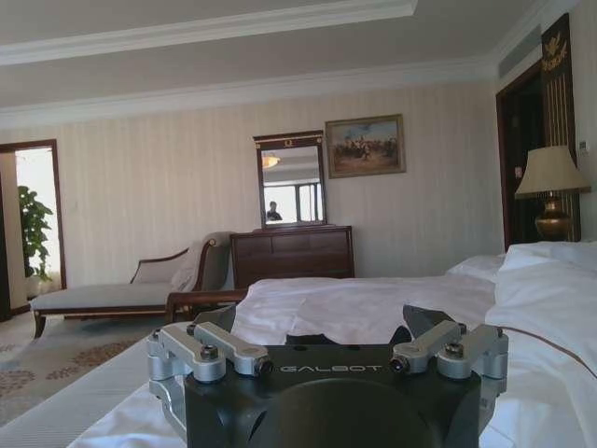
Q: Who's closer to the camera, pixel (282,38) or pixel (468,166)?
a. pixel (468,166) b. pixel (282,38)
A: b. pixel (282,38)
Q: the depth at pixel (255,152)?
a. 4.0 m b. 8.2 m c. 1.9 m d. 16.9 m
A: a. 4.0 m
Q: Based on this photo, what's the distance between pixel (60,105) and pixel (468,166)?
a. 13.9 m b. 8.0 m c. 4.6 m
A: c. 4.6 m
Q: How much distance separates the camera from pixel (352,124)?
a. 3.8 m b. 0.8 m c. 1.8 m
A: a. 3.8 m
Q: which one is more distant pixel (385,26) or pixel (60,105)
a. pixel (60,105) b. pixel (385,26)
A: a. pixel (60,105)
